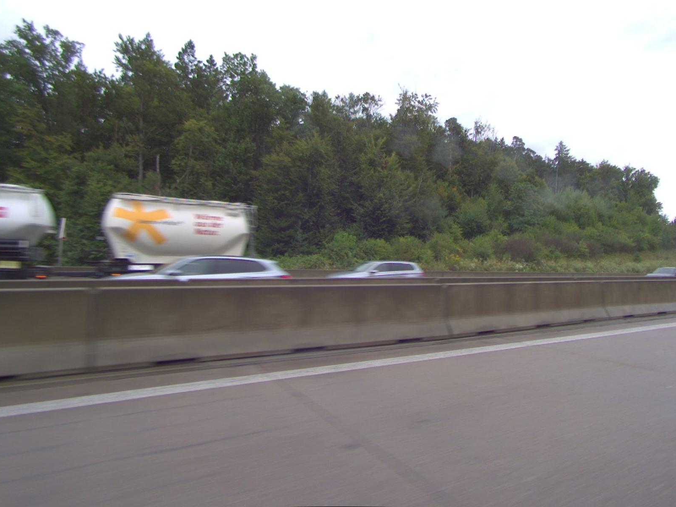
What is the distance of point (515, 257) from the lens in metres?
44.9

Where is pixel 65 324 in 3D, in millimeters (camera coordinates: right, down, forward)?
(-3409, 848, 5236)

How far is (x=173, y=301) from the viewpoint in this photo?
19.3ft

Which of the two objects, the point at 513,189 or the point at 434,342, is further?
the point at 513,189

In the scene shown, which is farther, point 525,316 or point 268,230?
point 268,230

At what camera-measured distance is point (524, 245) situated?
151ft

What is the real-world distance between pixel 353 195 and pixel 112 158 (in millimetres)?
35183

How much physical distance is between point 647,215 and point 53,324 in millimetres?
95909

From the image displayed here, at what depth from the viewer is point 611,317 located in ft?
36.1

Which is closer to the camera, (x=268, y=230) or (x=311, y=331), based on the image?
(x=311, y=331)

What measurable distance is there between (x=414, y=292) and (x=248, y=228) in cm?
1142

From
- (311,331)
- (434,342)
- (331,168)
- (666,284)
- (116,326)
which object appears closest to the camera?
(116,326)

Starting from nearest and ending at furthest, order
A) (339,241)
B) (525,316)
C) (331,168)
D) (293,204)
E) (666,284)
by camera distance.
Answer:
(525,316), (666,284), (339,241), (293,204), (331,168)

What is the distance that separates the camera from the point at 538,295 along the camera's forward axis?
9882mm

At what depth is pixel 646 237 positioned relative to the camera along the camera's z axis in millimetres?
72943

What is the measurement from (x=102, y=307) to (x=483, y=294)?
23.0 feet

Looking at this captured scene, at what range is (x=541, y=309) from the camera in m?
9.88

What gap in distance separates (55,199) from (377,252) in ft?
106

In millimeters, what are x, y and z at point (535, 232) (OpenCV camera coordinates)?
(26773, -2716, 56039)

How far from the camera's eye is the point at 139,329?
5.63 metres

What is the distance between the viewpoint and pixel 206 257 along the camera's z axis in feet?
57.4

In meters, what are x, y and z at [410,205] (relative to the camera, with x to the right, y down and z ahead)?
(9.95, -6.31, 57.28)

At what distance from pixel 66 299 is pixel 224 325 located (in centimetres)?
199
